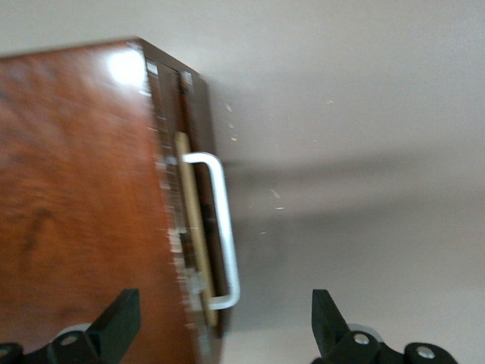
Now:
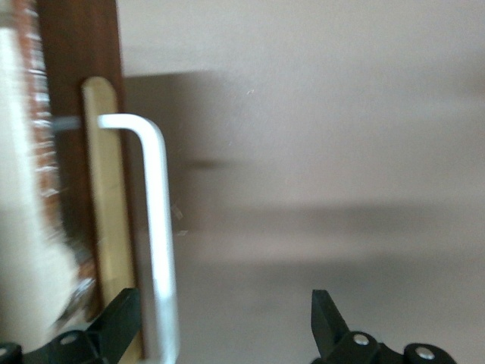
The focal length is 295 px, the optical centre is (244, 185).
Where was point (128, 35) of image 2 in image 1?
[233, 62]
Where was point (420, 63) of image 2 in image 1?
[453, 73]
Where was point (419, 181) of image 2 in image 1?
[450, 158]
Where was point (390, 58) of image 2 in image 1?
[431, 71]
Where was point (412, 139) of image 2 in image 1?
[446, 128]
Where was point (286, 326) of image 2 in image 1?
[355, 267]
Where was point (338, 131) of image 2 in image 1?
[393, 126]
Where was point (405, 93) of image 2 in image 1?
[442, 96]
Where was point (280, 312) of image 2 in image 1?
[351, 257]
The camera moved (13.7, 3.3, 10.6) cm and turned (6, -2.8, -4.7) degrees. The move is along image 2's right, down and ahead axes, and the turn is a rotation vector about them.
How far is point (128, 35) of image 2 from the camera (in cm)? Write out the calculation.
Same point in image 1: (233, 62)
Lens distortion: small
With the camera's turn undone = (233, 62) rotated by (-6, 2.8, 4.7) degrees = (256, 97)
Disparity in x = 256 - 128 = 128 px
Pixels from centre = 256 - 244 = 12 px
Depth = (focal length * move right - pixels from centre * move ahead) / disparity = (295 * 13.7 - 12 * 10.6) / 128 = (4041.5 - 127.2) / 128 = 3914.3 / 128 = 30.6 cm
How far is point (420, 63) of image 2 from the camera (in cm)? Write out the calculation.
Same point in image 1: (453, 73)
Lens distortion: small
With the camera's turn undone = (453, 73) rotated by (-6, 2.8, 4.7) degrees = (476, 122)
Disparity in y = 122 - 63 = 59 px
Pixels from centre = 122 - 185 = -63 px
Depth = (focal length * move down - pixels from centre * move ahead) / disparity = (295 * 3.3 - (-63) * 10.6) / 59 = (973.5 - (-667.8)) / 59 = 1641.3 / 59 = 27.8 cm
